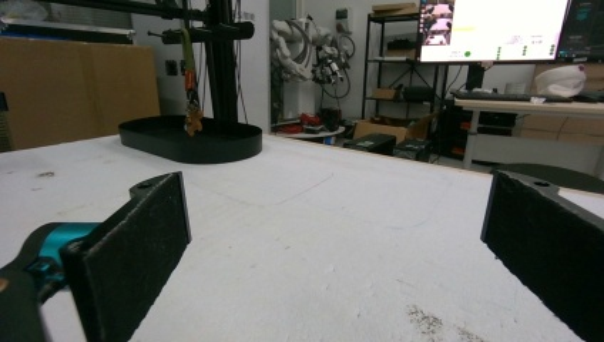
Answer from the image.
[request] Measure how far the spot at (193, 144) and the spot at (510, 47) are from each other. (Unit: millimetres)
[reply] The spot at (193, 144) and the spot at (510, 47) sit about 1592 mm from each other.
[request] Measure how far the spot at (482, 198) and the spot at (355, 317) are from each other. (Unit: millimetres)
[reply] The spot at (482, 198) and the spot at (355, 317) sit about 229 mm from each other.
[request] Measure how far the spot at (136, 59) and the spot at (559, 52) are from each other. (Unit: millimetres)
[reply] The spot at (136, 59) and the spot at (559, 52) sit about 2140 mm from each other.
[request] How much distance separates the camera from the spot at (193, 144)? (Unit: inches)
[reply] From the lens, the spot at (193, 144) is about 16.9 in away.
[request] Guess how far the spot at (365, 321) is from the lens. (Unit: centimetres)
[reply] The distance from the camera to the spot at (365, 321) is 17.3 cm.
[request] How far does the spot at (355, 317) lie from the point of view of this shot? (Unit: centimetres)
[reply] The spot at (355, 317) lies at roughly 17.6 cm from the camera.
